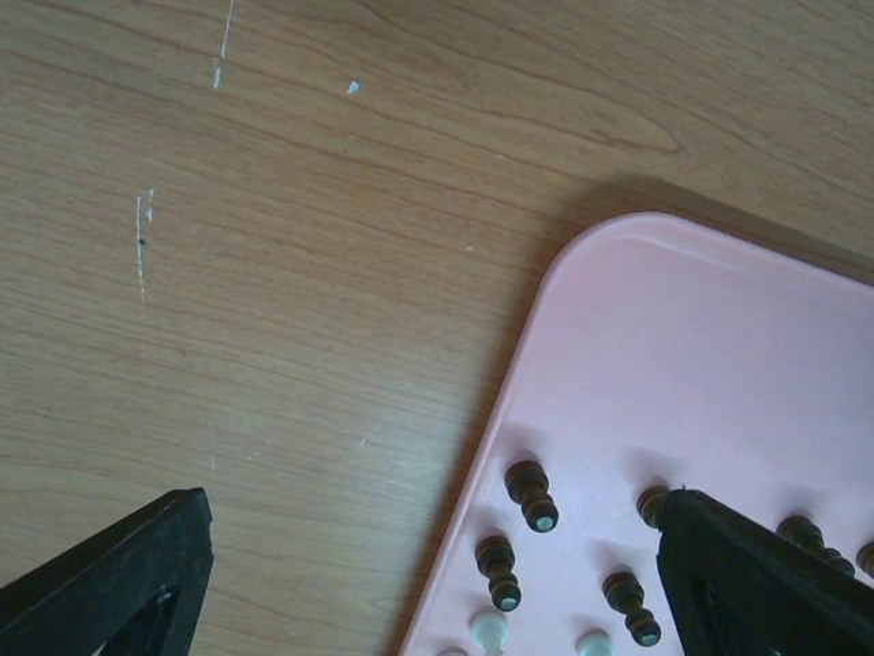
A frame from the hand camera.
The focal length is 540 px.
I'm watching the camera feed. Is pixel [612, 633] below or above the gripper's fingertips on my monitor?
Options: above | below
below
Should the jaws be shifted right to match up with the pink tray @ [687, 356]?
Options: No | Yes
Yes
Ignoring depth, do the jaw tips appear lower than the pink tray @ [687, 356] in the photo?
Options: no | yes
yes
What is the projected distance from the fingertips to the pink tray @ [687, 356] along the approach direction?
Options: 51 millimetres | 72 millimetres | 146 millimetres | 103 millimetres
103 millimetres
